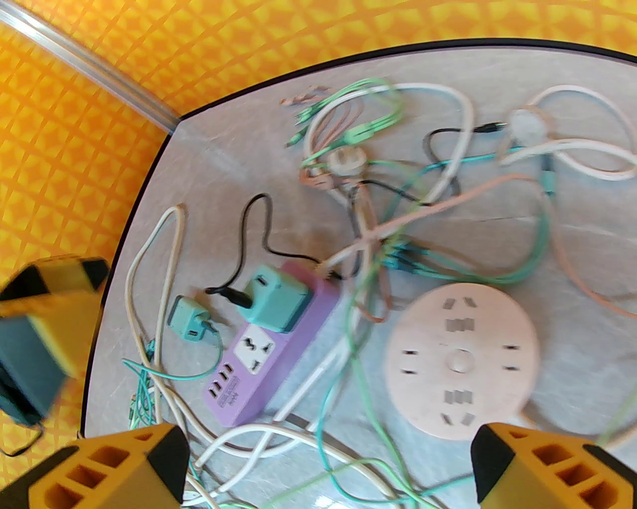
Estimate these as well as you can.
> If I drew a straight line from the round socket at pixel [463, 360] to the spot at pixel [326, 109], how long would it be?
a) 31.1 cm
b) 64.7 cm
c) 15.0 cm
a
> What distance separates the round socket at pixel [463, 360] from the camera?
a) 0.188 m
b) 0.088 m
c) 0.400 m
a
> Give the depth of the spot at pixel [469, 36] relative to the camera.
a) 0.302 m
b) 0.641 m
a
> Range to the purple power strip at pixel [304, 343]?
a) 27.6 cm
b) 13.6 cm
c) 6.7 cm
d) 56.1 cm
a
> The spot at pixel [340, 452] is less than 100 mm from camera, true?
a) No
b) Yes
a
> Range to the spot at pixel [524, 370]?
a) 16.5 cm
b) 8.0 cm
a
